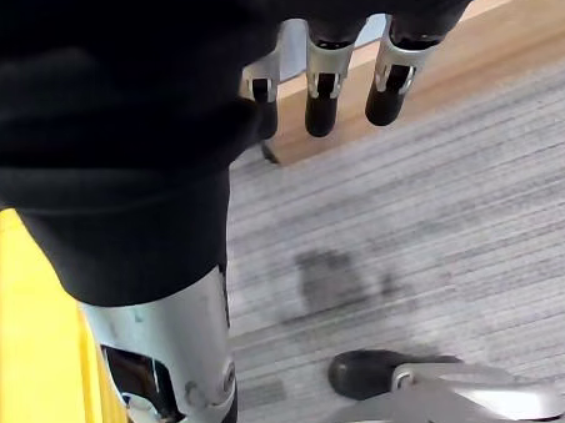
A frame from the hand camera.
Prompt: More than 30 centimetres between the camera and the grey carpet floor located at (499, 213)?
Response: Yes.

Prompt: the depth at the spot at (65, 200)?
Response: Around 5.4 centimetres.

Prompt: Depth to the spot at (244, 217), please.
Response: About 66.1 centimetres from the camera.

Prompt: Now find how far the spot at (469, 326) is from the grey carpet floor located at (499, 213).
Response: approx 16.5 centimetres

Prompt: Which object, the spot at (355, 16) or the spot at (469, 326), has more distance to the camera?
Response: the spot at (469, 326)

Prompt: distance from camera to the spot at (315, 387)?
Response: Somewhere near 56.5 centimetres.

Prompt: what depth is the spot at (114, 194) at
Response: Depth: 5.6 centimetres.

